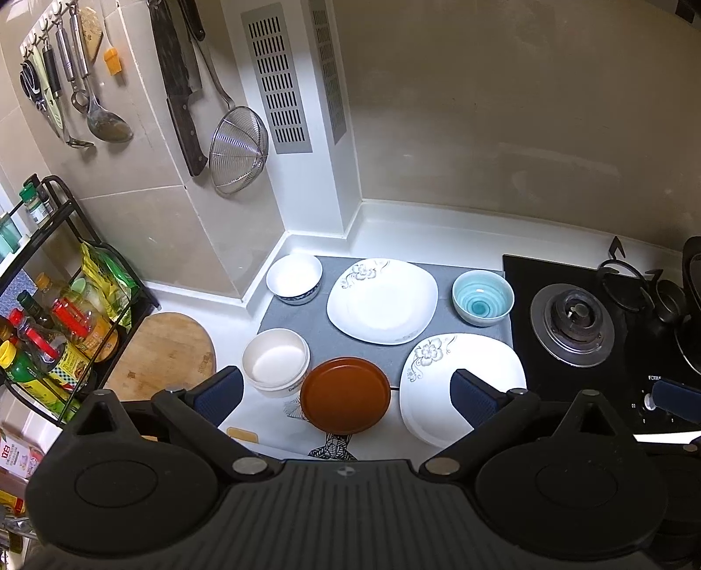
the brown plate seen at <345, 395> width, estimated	15.0 cm
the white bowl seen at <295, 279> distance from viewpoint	66.2 cm
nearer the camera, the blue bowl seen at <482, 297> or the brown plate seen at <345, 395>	The brown plate
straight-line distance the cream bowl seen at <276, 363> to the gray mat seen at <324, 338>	10.4 cm
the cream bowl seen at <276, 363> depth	58.3 cm
